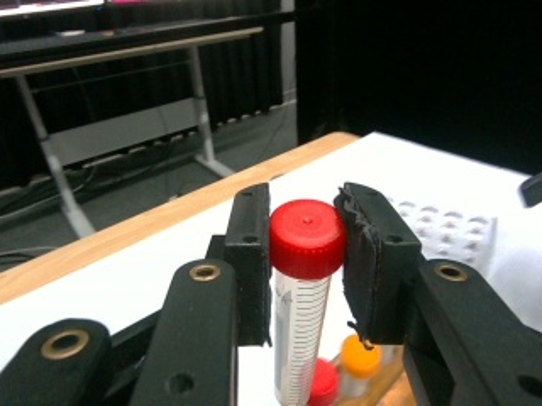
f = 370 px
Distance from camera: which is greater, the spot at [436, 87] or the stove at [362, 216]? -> no stove in view
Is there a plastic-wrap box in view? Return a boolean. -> false
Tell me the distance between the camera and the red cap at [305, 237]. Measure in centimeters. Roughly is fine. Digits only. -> 9
